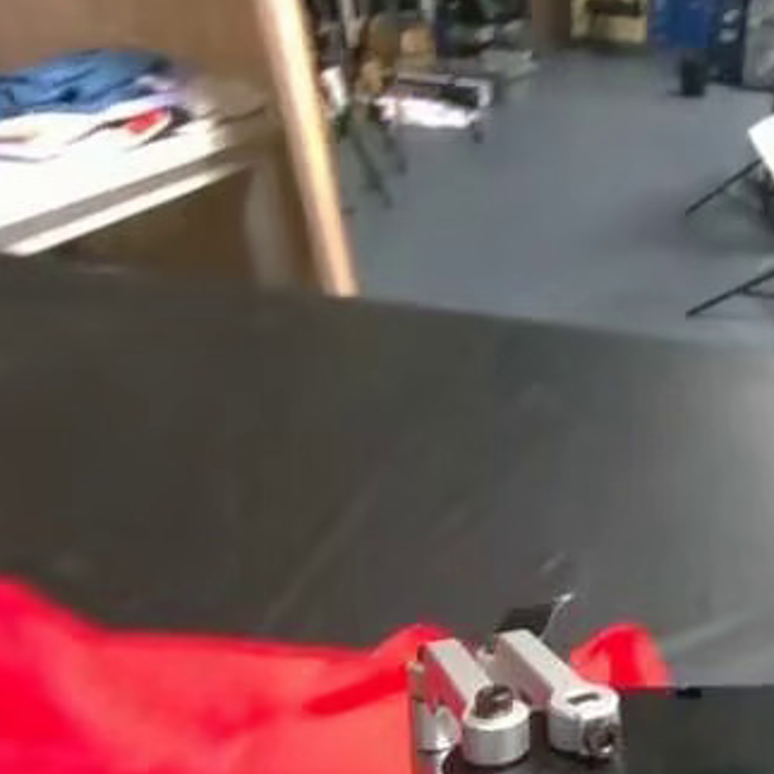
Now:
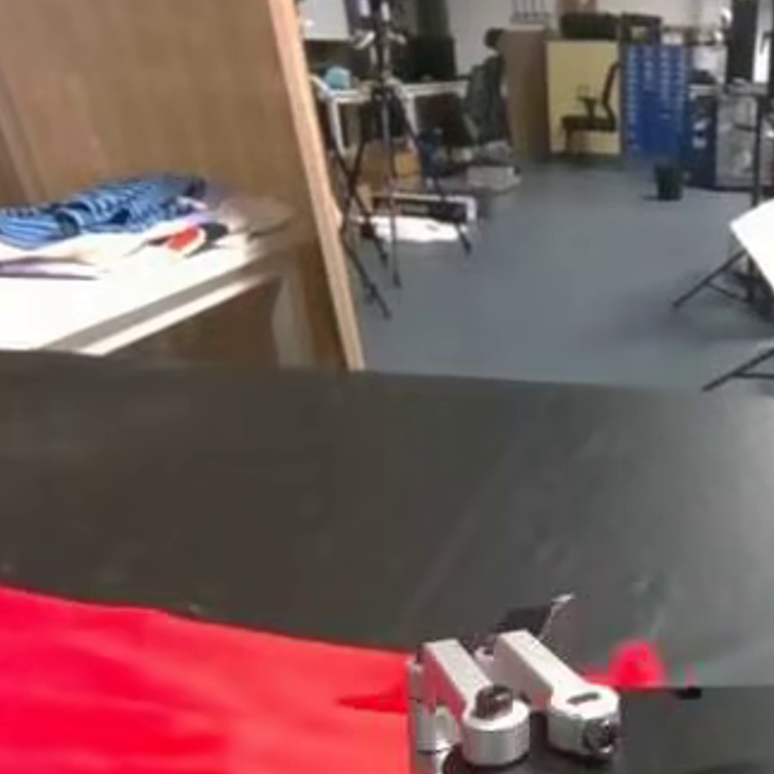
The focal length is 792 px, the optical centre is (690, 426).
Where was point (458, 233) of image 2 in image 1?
[468, 120]
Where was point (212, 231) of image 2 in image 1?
[177, 114]
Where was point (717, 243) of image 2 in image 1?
[737, 147]
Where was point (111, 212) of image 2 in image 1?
[58, 90]
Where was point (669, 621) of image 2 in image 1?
[578, 609]
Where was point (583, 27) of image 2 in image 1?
out of view
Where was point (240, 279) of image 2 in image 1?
[206, 169]
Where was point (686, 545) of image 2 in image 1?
[613, 518]
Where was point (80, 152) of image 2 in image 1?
[41, 13]
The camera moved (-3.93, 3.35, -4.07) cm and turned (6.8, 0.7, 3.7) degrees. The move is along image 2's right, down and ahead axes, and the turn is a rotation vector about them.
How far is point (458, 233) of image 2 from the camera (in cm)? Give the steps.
Match in image 1: (468, 120)
Lens distortion: small
Corrected for the turn = (468, 120) rotated by (-6.8, -0.7, -3.7) degrees = (450, 237)
Parallax in x = 450 - 458 = -8 px, too small to triangulate
Estimated depth ≈ 446.0 cm
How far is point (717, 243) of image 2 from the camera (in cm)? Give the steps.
Match in image 1: (737, 147)
Lens distortion: small
Corrected for the turn = (737, 147) rotated by (-6.8, -0.7, -3.7) degrees = (711, 247)
Parallax in x = 711 - 717 = -6 px, too small to triangulate
Estimated depth ≈ 453.4 cm
